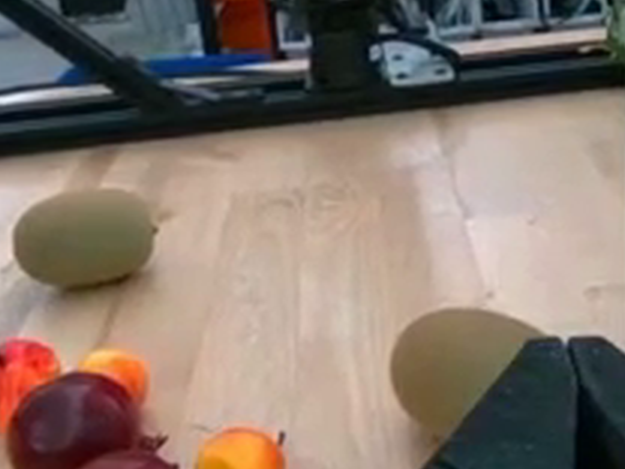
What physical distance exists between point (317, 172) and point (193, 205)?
84 millimetres

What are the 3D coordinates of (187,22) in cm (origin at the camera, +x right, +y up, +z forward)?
(-34.3, 60.6, 285.0)

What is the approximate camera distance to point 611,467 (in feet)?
0.262

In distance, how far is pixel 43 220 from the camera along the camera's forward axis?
1.753ft

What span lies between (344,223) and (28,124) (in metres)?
0.318

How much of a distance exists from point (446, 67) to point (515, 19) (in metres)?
1.667

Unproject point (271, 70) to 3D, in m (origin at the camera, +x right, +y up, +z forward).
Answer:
(-0.031, 0.138, 0.834)

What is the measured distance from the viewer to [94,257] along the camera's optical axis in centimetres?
53.1

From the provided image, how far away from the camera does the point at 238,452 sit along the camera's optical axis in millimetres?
351

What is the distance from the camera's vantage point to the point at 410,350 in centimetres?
37.2

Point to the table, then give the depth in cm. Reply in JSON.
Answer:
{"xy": [256, 266], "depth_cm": 54.4}

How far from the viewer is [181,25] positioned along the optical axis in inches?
112.63

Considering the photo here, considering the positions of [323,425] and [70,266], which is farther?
[70,266]

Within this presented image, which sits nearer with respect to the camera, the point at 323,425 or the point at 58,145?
the point at 323,425

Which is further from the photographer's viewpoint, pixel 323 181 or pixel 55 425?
pixel 323 181

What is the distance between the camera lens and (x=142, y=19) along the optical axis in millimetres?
2914

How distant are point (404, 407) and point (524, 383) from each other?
28.9 cm

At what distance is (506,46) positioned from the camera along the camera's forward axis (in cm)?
83.2
